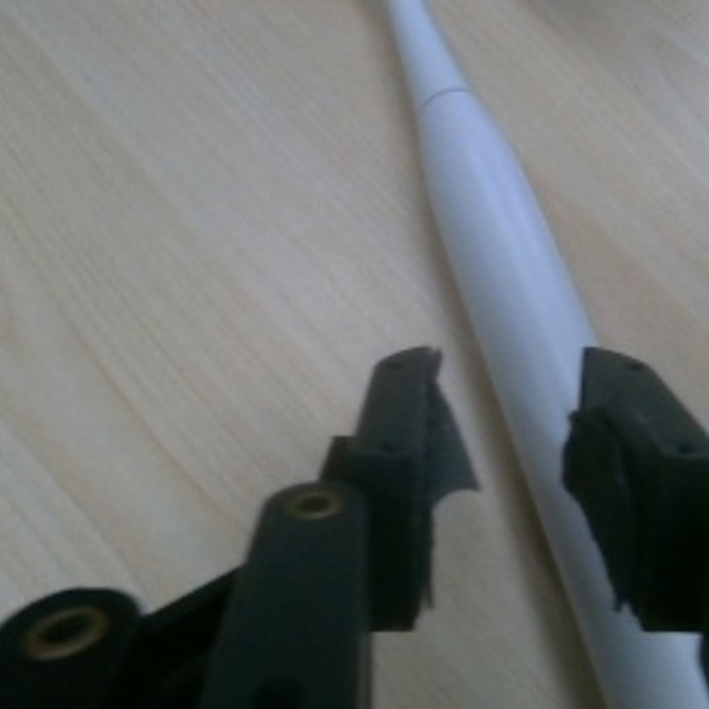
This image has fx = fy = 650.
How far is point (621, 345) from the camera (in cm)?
16.6
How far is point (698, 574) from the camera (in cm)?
7.5
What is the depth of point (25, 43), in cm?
17.1
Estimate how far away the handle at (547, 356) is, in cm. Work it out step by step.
Physical span ~ 2.3 cm
Edges: (491, 377), (594, 340)
Apparent span = sqrt((594 - 491)**2 + (377 - 340)**2) = 109 px
Depth = focal length * physical span / apparent span = 650 * 2.3 / 109 = 13.7 cm
